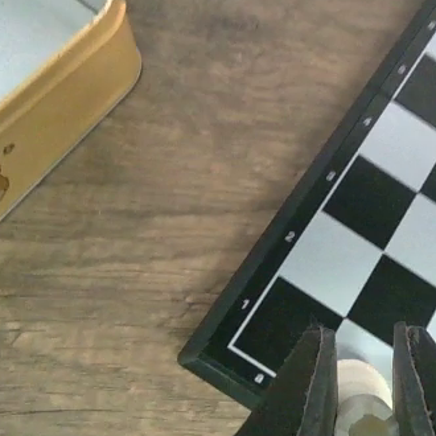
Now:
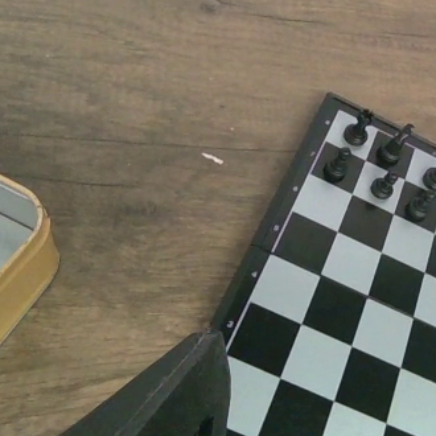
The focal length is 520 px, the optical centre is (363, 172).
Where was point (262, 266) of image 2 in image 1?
[378, 113]
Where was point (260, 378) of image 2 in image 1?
[359, 247]
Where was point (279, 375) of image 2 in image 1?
[382, 248]
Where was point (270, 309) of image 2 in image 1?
[381, 168]
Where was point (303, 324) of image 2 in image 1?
[419, 193]
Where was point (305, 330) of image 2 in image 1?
[421, 201]
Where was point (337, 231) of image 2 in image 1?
out of view
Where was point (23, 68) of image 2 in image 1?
out of view
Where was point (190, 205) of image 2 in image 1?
[300, 28]
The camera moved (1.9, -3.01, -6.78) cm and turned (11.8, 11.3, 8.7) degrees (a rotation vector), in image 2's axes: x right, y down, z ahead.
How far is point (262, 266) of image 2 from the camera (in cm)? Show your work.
In image 1: (378, 113)
Lens distortion: small
With the camera's turn undone = (378, 113) rotated by (-11.8, -11.3, -8.7) degrees = (274, 227)
Shift in y = 227 - 266 = -39 px
Pixels from centre = 227 - 172 = 55 px
Depth = (focal length · move down - pixels from centre · move ahead) / shift = (520 · (-3.01) - 55 · (-6.78)) / (-39) = (-1565.2 - (-372.9)) / (-39) = -1192.3 / (-39) = 30.6 cm
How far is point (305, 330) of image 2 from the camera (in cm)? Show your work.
In image 1: (421, 201)
Lens distortion: small
With the camera's turn undone = (421, 201) rotated by (-11.8, -11.3, -8.7) degrees = (331, 309)
Shift in x = 331 - 305 = 26 px
Pixels from centre = 331 - 363 = -32 px
Depth = (focal length · move right - pixels from centre · move ahead) / shift = (520 · 1.9 - (-32) · (-6.78)) / 26 = (988 - 216.96) / 26 = 771.04 / 26 = 29.7 cm
